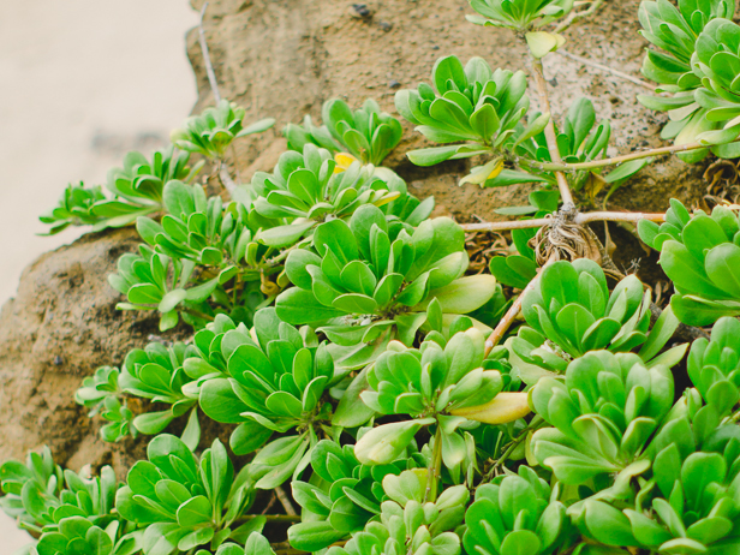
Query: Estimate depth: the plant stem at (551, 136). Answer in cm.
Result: 72.8
